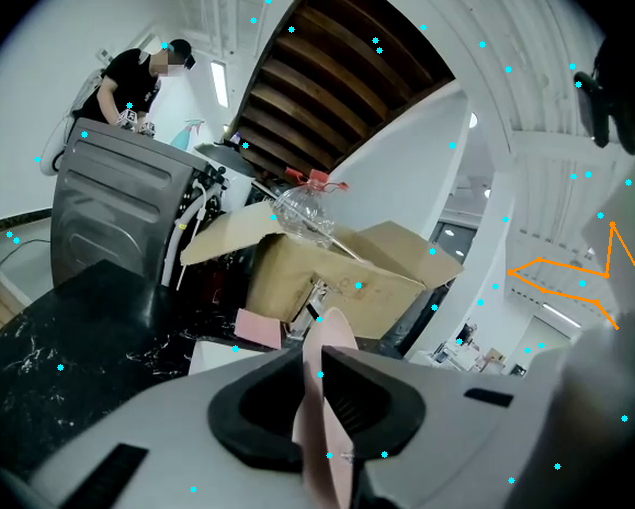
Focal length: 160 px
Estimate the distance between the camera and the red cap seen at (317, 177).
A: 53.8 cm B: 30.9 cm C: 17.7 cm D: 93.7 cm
A
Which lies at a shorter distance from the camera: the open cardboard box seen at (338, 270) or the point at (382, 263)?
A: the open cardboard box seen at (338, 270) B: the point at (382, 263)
A
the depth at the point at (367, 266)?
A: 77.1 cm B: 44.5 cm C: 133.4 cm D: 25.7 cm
B
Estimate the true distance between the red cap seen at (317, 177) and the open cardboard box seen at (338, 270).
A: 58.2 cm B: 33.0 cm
B
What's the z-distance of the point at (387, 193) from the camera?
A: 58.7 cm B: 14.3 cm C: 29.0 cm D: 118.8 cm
D
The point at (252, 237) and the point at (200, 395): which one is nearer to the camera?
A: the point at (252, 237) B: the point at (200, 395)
B
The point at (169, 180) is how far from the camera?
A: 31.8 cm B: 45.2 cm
A
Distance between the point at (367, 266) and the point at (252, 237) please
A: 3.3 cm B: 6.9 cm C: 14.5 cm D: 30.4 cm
D
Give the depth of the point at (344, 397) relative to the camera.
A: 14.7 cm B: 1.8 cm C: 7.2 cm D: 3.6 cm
C
